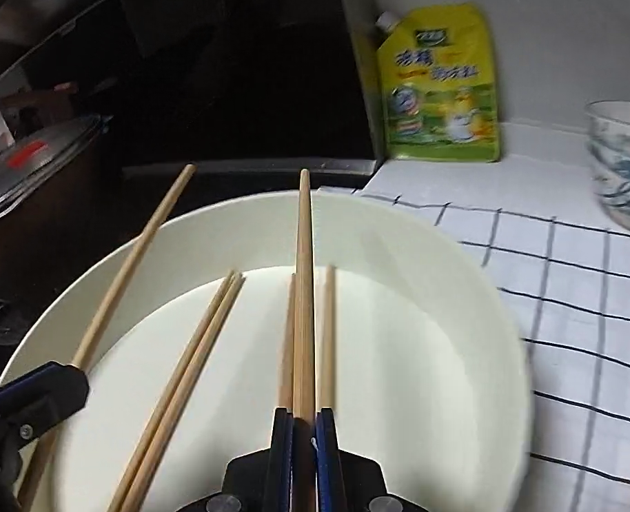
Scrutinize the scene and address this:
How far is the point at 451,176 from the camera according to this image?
42.2 centimetres

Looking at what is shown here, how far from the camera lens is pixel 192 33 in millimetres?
451

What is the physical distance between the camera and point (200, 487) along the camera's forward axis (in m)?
0.186

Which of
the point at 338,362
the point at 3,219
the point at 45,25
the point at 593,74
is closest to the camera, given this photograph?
the point at 338,362

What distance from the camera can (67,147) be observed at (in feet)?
0.957

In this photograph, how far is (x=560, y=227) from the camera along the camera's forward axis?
0.297m

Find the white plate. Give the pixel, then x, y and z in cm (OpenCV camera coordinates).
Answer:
(471, 298), at (7.5, 1.9, 19.4)

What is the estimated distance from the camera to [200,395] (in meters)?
0.234

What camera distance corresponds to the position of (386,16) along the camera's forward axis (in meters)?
0.407

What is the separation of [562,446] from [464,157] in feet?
1.082

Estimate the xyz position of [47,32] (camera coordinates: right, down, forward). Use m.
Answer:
(-0.441, -0.406, 0.545)

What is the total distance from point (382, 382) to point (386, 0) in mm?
406

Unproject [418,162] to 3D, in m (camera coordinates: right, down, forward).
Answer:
(0.115, -0.108, 0.461)

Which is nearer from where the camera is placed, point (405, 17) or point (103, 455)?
point (103, 455)

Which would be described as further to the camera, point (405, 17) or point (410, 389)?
point (405, 17)

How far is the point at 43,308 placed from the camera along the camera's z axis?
1.035 feet

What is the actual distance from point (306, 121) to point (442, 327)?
1.037ft

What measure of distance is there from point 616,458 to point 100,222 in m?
0.407
